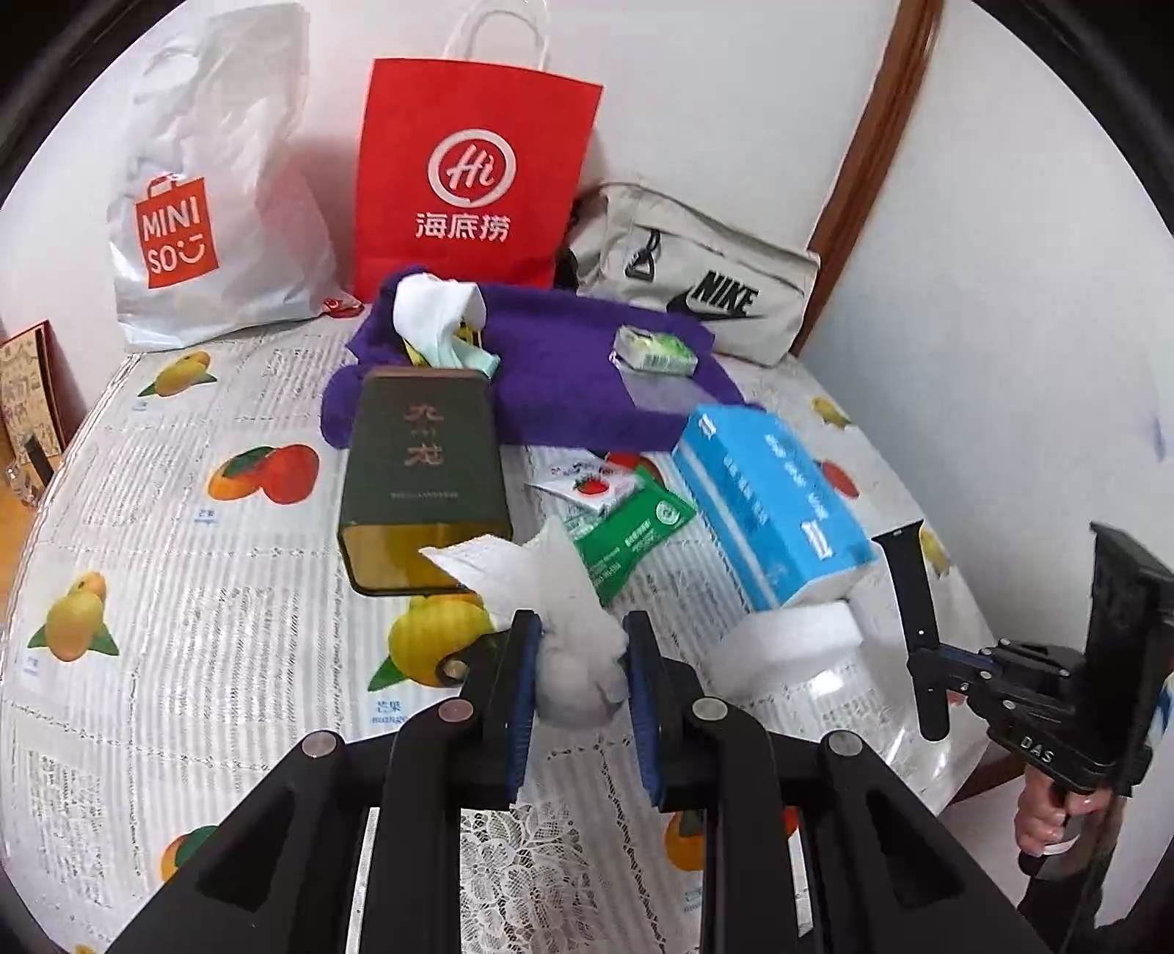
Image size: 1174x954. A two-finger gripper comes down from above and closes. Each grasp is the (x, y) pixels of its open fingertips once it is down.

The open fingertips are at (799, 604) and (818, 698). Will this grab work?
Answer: No

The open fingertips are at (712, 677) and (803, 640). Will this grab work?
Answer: No

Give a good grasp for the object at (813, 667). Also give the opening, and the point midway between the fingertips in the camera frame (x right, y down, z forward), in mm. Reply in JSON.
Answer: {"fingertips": [[739, 608], [824, 698]], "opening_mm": 76, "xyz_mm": [116, 82, 229]}

